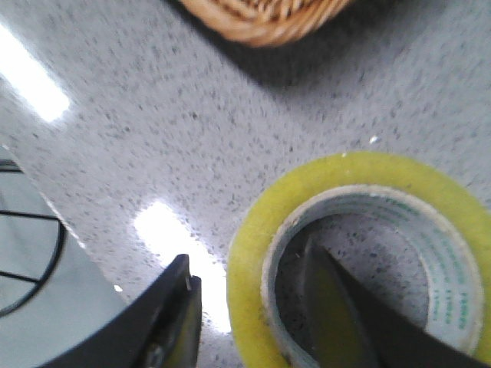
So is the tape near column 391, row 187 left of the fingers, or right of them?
right
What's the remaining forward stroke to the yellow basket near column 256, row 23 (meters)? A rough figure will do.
0.08 meters
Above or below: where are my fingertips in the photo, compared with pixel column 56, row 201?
below
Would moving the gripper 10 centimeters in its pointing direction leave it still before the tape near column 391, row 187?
no
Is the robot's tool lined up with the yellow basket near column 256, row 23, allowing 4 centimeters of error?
no
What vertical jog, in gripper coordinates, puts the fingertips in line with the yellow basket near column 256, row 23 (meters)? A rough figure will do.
0.07 meters up
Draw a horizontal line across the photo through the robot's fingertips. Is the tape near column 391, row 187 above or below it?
above
